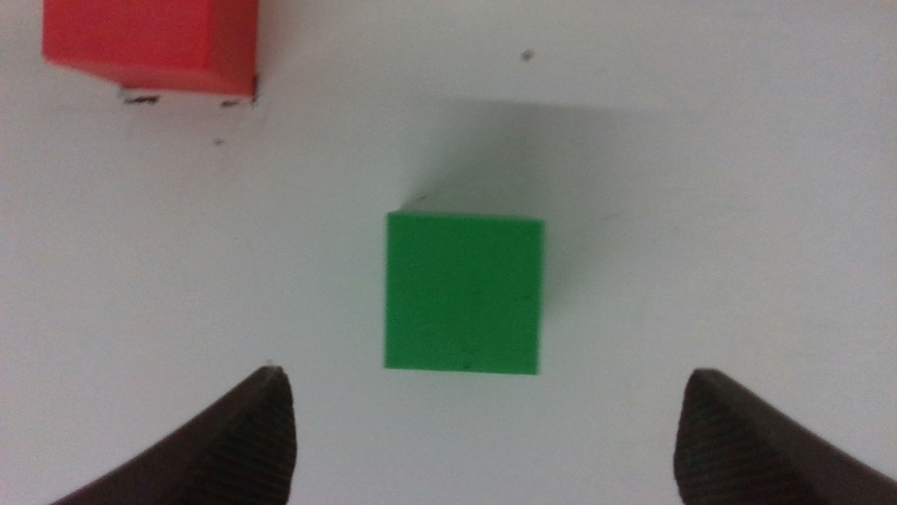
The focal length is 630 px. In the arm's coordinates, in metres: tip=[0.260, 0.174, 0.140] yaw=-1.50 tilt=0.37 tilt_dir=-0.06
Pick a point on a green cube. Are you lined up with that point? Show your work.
Green cube: at (466, 292)
Spot straight below the gripper: (455, 364)
Error right in the picture ≈ 0.003 m
Error up in the picture ≈ 0.022 m
Picture right, in the arm's axes = (cos(yaw), sin(yaw)) = (cos(-1.50), sin(-1.50)) = (0.071, -0.997)
Picture up, in the arm's axes = (-sin(yaw), cos(yaw)) = (0.997, 0.071)
Move = error right × picture right + error up × picture up = 0.003 × (0.071, -0.997) + 0.022 × (0.997, 0.071) = (0.022, -0.001) m
New position = tip + move = (0.260, 0.174) + (0.022, -0.001) = (0.282, 0.173) m
Length of the move = √(0.022² + (-0.001)²) = 0.022 m
Lined up (within 0.02 m)? 0.022 ≥ 0.02, so no
